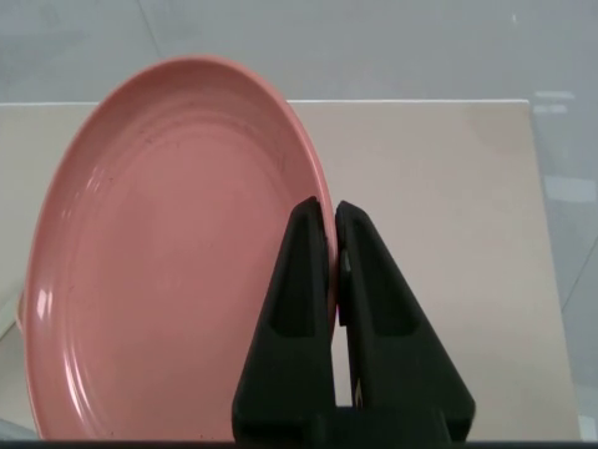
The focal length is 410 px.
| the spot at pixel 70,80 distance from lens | 88 centimeters |
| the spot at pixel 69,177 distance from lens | 18 centimeters |
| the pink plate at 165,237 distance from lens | 17 centimeters |
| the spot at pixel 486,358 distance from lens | 33 centimeters |
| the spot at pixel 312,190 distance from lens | 12 centimeters |
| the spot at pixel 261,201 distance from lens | 15 centimeters |
